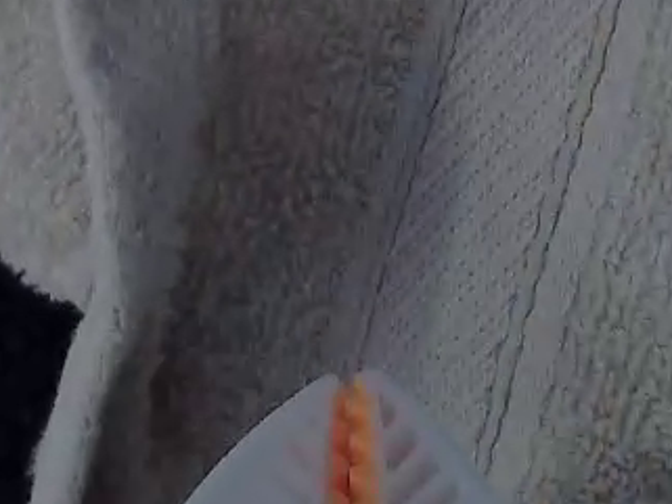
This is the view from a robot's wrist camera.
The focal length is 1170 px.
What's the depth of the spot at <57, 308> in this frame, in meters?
0.218 m.
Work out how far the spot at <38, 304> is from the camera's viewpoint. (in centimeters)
22.1 cm.
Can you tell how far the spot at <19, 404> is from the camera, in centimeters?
21.8 cm.
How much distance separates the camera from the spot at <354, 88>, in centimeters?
17.0 cm.
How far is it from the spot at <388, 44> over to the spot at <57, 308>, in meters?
0.089 m.
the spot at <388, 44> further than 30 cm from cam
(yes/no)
No.
